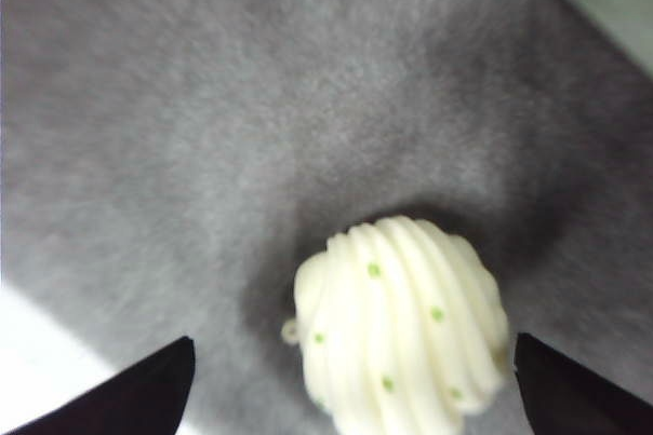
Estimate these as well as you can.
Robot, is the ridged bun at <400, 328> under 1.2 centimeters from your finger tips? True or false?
False

